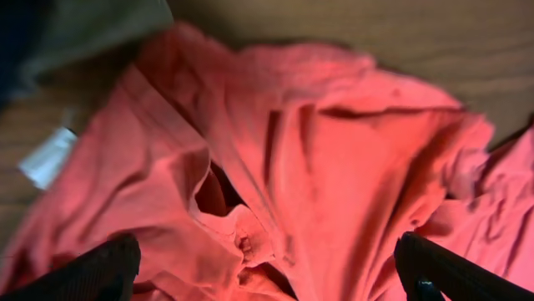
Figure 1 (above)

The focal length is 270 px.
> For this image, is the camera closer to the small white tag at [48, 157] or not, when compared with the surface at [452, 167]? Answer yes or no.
yes
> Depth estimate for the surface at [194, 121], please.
18.0 cm
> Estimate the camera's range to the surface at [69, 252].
15.7 cm
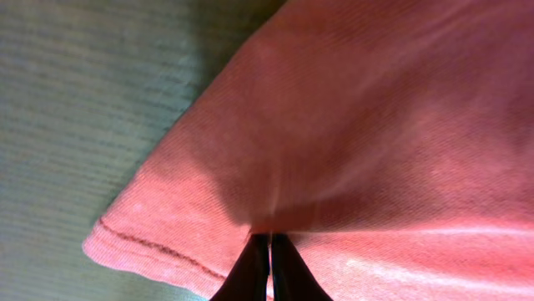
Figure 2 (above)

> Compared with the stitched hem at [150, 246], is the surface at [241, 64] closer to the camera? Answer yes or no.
yes
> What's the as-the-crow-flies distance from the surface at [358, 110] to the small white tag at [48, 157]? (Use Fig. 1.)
20.9 cm
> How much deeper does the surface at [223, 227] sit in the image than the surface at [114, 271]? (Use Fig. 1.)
7.8 cm
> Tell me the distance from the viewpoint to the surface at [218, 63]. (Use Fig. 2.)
6.6 cm
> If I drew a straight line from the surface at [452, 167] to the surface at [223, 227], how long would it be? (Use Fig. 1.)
20.9 cm
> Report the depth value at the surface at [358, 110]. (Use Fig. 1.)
21.0 cm
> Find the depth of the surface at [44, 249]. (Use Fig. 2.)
10.7 cm
